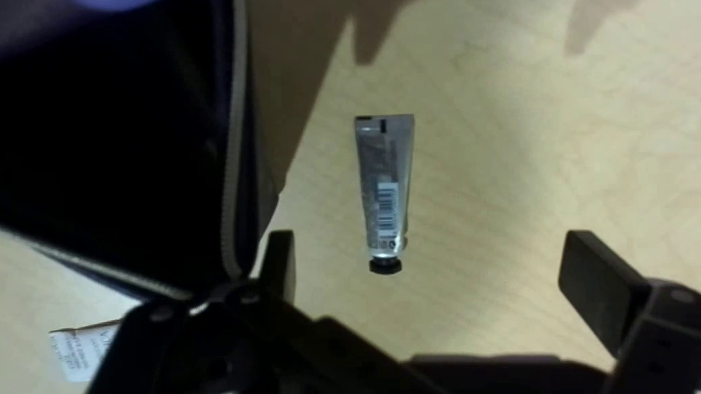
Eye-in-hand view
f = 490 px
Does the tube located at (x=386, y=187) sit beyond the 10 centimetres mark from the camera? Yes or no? Yes
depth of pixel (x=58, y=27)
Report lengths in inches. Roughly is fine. 7
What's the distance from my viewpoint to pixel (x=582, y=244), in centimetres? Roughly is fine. 15
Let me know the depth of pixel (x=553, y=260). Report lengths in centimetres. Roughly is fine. 28
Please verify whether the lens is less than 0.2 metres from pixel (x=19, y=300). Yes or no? No
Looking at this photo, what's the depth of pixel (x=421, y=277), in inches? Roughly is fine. 11
